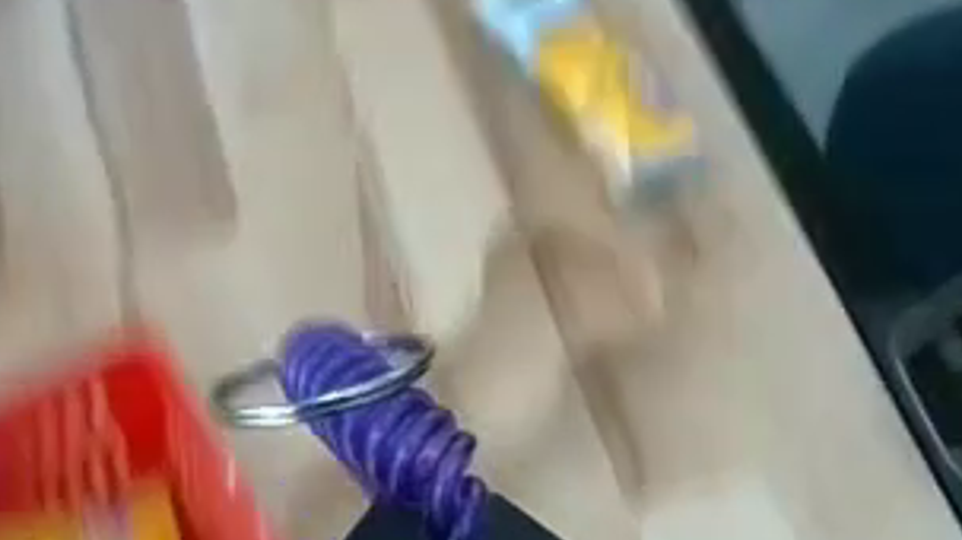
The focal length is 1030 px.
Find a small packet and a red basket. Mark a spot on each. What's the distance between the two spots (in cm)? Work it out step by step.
Small packet: pixel (601, 84), depth ≈ 34.2 cm
Red basket: pixel (42, 452), depth ≈ 26.5 cm
Difference across the image ≈ 20.1 cm
Depth difference = 34.2 - 26.5 = 7.7 cm
Total distance = √(difference across the image² + depth difference²) = √(20.1² + 7.7²) = 21.5 cm
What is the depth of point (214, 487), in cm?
24.6
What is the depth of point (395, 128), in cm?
36.0
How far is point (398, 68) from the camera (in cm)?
37.2
